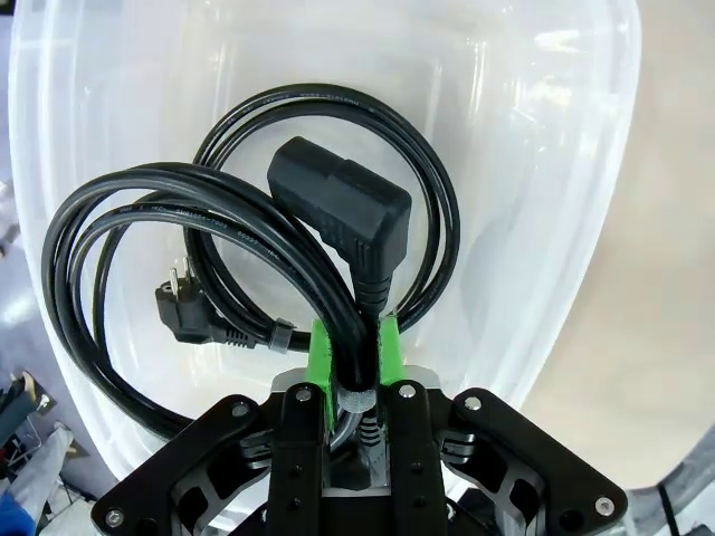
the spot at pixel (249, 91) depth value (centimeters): 19.6
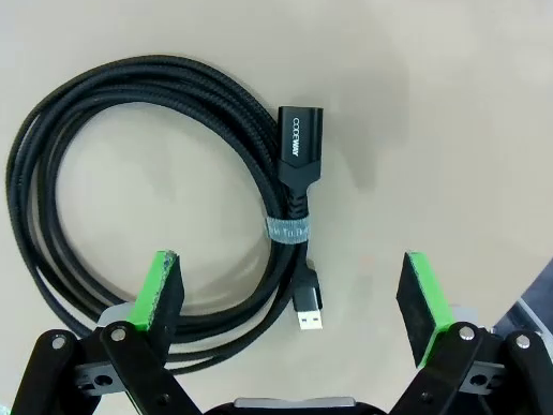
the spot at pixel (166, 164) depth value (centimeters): 17.1
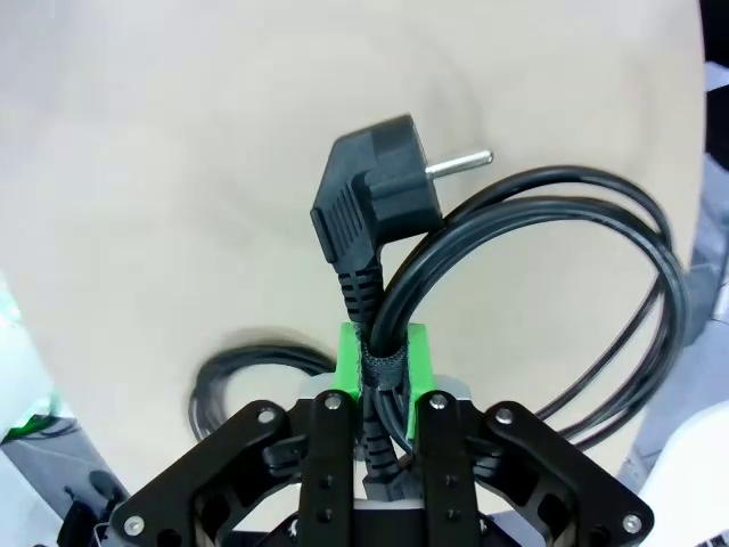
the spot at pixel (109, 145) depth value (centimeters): 22.8
